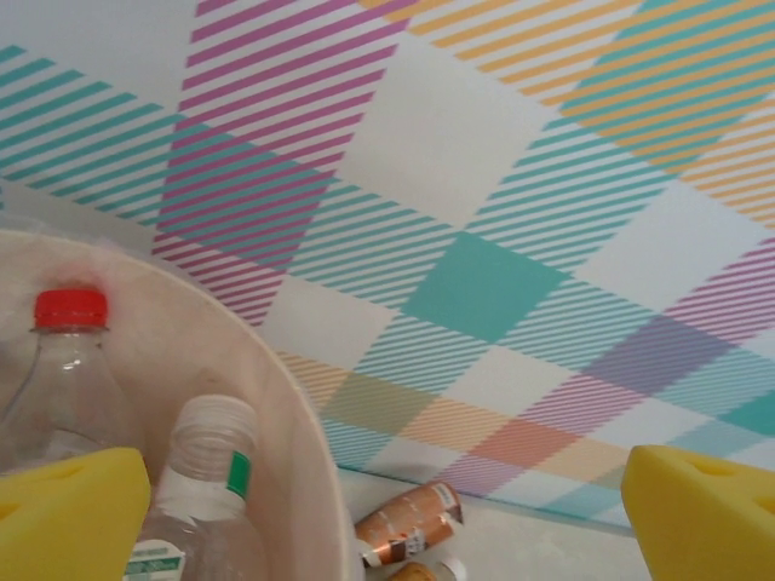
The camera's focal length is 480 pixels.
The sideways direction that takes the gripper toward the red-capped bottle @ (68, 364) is left.
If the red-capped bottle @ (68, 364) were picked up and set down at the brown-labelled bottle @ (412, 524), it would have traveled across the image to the right.
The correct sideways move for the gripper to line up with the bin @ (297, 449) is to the left.
